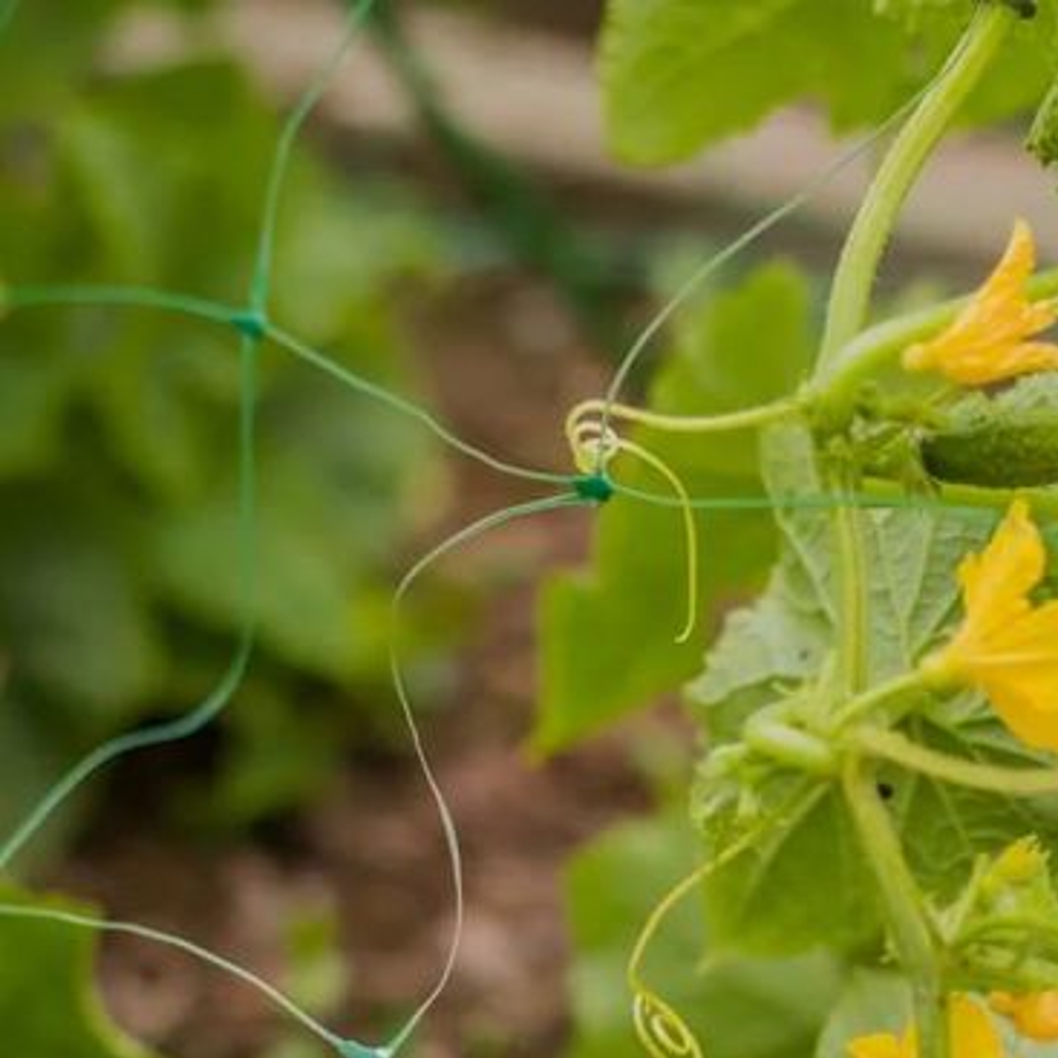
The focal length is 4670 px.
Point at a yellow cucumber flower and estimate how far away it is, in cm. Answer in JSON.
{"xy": [1019, 644], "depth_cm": 95.2}
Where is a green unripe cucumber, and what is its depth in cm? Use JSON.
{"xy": [1033, 448], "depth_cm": 100.0}
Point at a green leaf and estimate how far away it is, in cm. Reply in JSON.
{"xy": [929, 811], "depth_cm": 111.5}
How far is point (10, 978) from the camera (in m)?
1.474
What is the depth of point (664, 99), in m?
1.272
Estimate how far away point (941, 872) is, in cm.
112.2
